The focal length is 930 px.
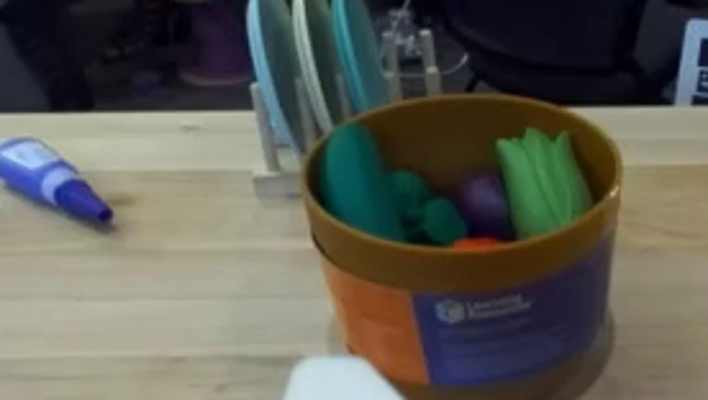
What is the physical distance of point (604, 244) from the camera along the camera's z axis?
38.1cm

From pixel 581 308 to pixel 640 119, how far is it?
0.294 m

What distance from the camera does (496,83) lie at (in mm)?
1890

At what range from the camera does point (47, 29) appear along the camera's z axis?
1.605m

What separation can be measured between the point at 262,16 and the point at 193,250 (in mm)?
138

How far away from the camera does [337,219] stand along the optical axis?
411mm

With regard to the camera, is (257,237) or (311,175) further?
(257,237)

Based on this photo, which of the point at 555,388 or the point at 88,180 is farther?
the point at 88,180

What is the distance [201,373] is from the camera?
0.464 metres

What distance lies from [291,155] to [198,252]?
0.088 metres

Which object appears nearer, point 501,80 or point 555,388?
point 555,388

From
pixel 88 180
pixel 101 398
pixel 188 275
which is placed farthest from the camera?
pixel 88 180

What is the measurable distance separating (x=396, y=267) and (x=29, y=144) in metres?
0.362

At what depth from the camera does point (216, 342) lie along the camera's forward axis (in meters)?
0.482

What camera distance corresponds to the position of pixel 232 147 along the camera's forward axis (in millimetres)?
666

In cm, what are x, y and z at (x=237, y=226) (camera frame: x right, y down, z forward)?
(-6.7, 1.6, 57.5)

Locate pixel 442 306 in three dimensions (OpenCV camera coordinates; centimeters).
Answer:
(3.5, 4.2, 37.0)

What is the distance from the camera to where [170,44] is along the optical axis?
3231mm

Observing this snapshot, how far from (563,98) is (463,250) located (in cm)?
149.2

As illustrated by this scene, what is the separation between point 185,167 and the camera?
25.48 inches

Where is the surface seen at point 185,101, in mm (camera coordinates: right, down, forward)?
(-501, -301, 3040)

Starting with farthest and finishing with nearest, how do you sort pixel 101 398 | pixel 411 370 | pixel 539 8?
pixel 539 8
pixel 101 398
pixel 411 370
